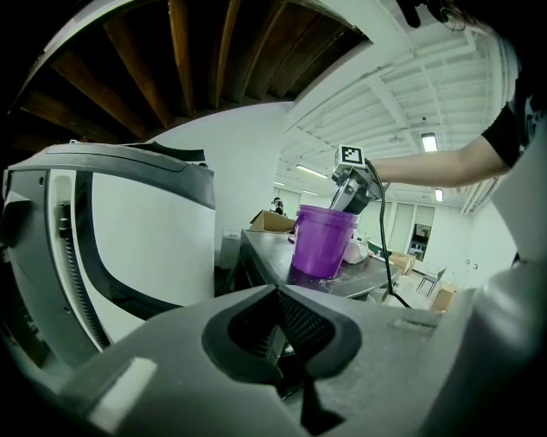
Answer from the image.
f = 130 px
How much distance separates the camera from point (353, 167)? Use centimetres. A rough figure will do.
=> 27 centimetres
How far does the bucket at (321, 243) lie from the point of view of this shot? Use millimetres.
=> 282 millimetres
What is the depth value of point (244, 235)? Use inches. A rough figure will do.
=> 23 inches
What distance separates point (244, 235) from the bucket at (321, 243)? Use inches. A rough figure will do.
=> 15 inches
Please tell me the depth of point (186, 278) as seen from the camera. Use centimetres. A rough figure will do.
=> 24 centimetres
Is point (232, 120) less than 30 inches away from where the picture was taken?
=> No
